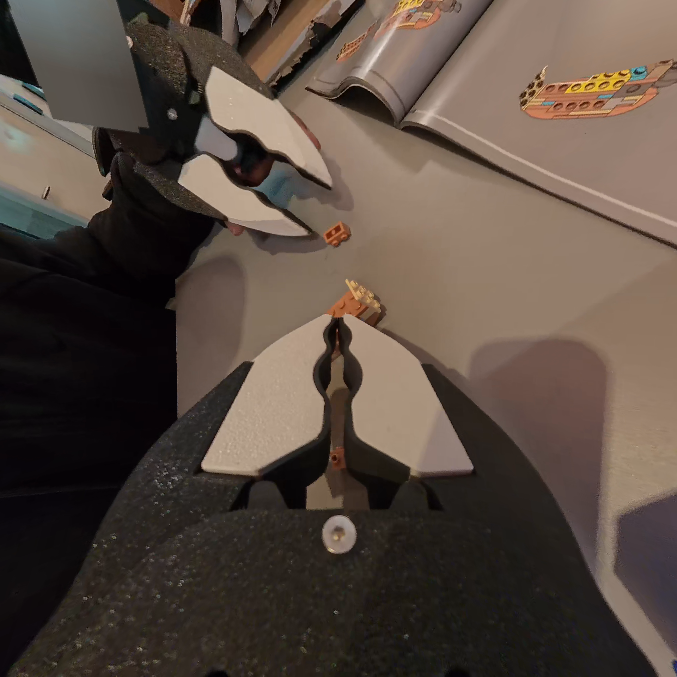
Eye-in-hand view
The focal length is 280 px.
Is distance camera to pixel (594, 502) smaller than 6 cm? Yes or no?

No.

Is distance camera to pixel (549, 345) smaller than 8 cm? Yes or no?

No.

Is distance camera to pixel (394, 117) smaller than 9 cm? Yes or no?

No.

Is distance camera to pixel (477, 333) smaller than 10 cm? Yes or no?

No.

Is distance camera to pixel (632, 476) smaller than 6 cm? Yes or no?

No.

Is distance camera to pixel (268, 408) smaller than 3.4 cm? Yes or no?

No.

